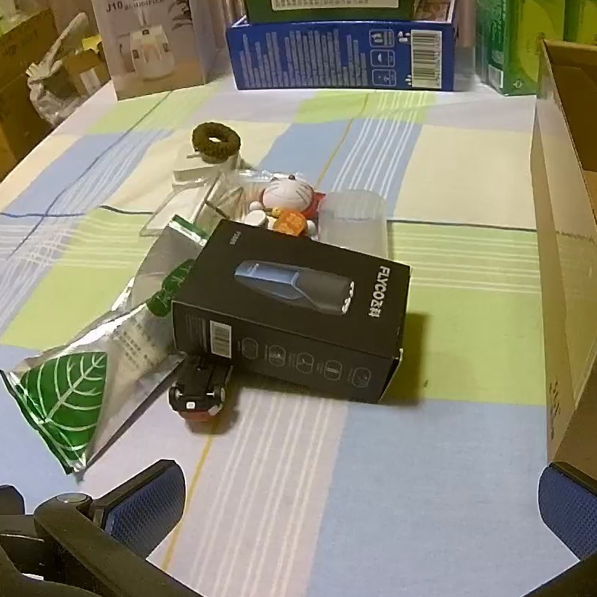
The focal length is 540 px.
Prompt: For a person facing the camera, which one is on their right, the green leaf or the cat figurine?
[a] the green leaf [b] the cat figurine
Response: [a] the green leaf

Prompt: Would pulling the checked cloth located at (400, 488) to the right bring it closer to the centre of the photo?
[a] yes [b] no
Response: [b] no

